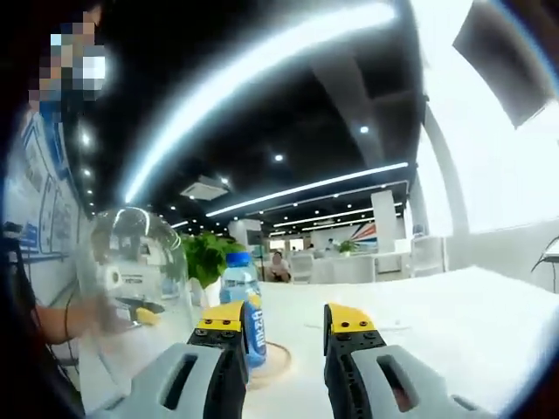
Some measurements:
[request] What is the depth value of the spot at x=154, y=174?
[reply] 123.2in.
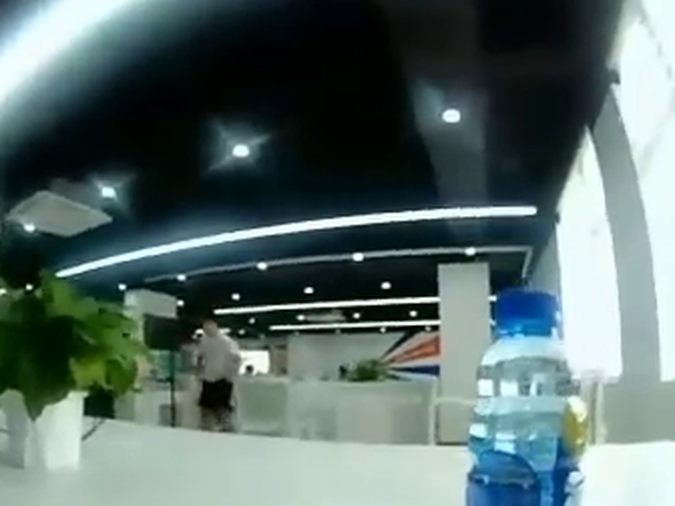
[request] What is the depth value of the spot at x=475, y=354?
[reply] 193.4in.
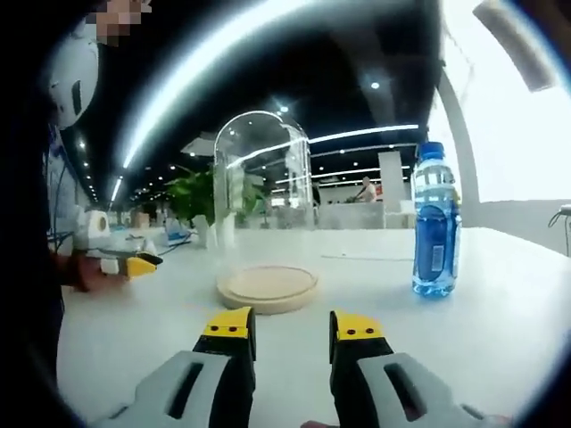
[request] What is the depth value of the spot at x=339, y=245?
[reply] 24.3in.
